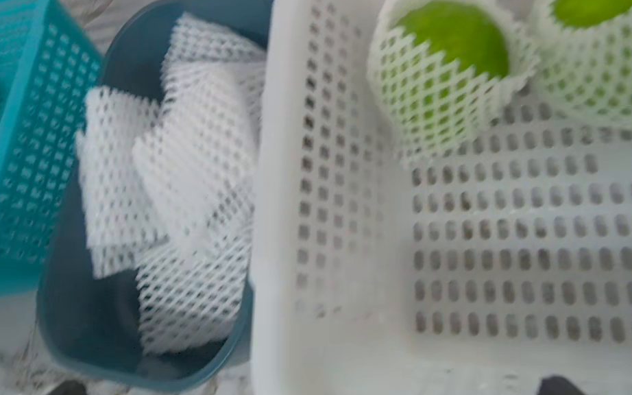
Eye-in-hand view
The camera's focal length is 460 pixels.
Question: Who's farther from the camera here, the surface at <207, 282> or the white lattice basket at <293, 337>?
Answer: surface at <207, 282>

Question: Determine the distance from the white lattice basket at <293, 337> to the surface at <30, 310>. (Unit: centimetres) Just the number.
Answer: 31.3

Question: Tell me how far into the scene the dark blue bin at <86, 330> sits, measured from the camera. (Unit: centimetres) Just the number.
Answer: 31.5

Question: Straight-line distance, the surface at <521, 149> to the dark blue bin at <86, 330> (centimetres)? Just the number.
Answer: 29.5

Question: I need to know which is nearer the camera, the surface at <521, 149> or the surface at <247, 51>.
Answer: surface at <521, 149>

Question: Is the surface at <217, 228> in front of the surface at <30, 310>, as seen from the camera?
Answer: Yes

Question: what is distance of the surface at <208, 389> to the camera
(Unit: centimetres) Just the number.
Answer: 32.0

Question: Please tell me the depth of the surface at <193, 73> as seen from the camera. (Unit: centimetres) Just the number.
Answer: 32.8

